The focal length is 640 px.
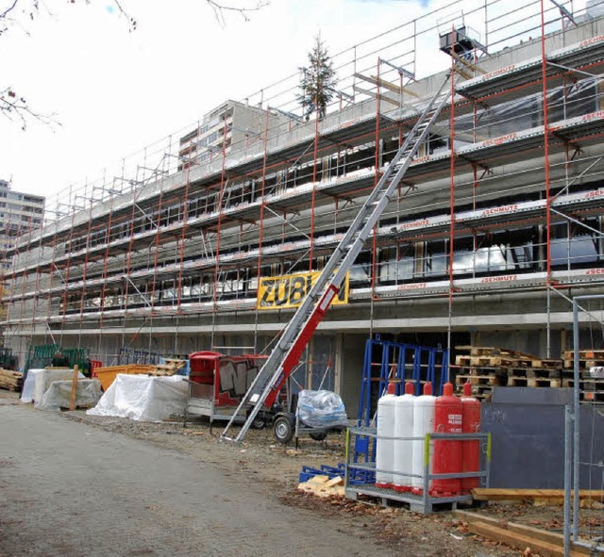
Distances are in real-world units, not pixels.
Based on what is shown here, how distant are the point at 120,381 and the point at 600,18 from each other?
52.6ft

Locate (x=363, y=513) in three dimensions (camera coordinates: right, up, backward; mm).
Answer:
(752, -2860, -7809)

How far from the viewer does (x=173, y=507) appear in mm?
7805

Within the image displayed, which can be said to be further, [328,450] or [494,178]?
[494,178]

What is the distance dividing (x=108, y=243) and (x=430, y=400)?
27.9 meters

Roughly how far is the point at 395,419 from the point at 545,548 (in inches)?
99.1

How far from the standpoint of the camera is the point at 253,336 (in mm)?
24031

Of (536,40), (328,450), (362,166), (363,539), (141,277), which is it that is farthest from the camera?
(141,277)

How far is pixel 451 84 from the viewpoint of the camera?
17312mm

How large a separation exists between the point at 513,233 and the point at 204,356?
8.82 meters

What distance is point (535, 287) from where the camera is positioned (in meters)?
14.5

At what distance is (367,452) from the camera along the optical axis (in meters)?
9.12

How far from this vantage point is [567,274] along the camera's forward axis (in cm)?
1384

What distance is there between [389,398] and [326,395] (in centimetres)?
621

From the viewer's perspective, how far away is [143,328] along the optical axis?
29.2 metres

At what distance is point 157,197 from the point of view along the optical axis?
30031 mm

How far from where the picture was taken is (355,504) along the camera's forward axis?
818 centimetres

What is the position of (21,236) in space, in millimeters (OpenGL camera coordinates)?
(-22017, 3330, -50312)

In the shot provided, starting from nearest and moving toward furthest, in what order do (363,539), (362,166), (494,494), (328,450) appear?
(363,539)
(494,494)
(328,450)
(362,166)

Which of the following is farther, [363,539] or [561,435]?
[561,435]

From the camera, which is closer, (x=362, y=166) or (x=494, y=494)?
(x=494, y=494)

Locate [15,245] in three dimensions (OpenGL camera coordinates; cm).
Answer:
(-2161, 249, -4841)

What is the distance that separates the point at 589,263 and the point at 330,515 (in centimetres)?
1003
